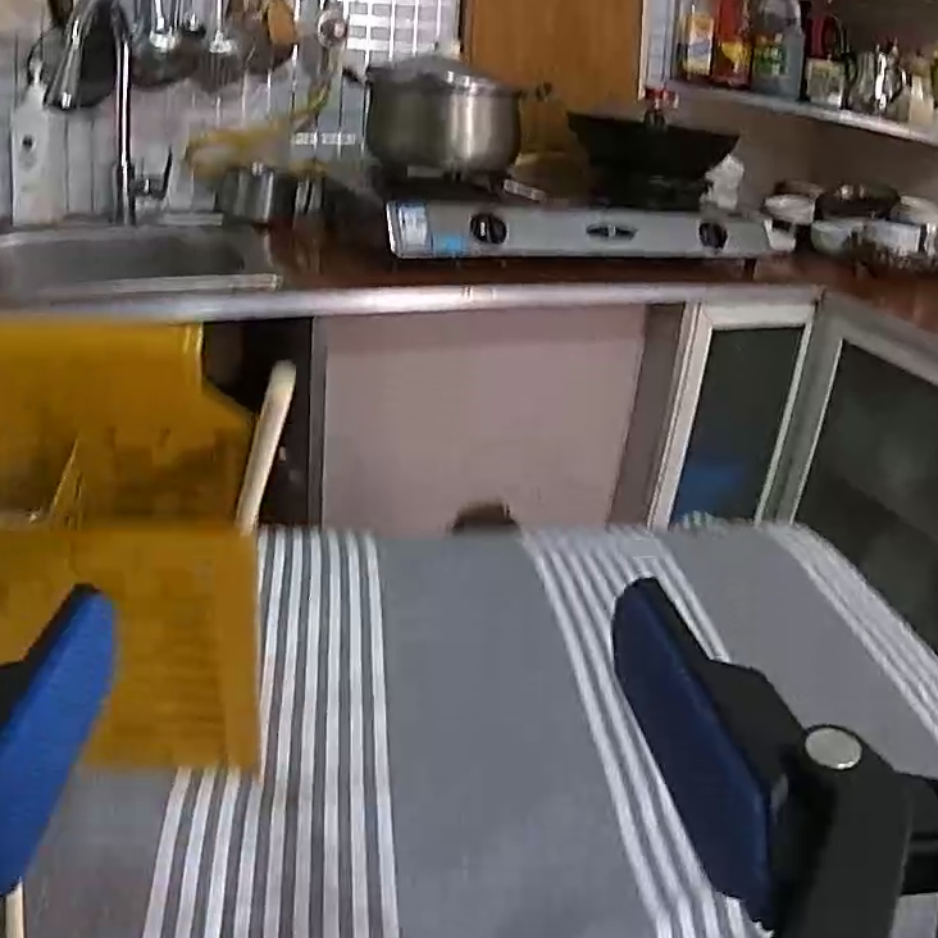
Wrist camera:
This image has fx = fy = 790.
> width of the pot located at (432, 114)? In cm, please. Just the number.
24
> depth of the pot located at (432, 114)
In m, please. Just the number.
1.12
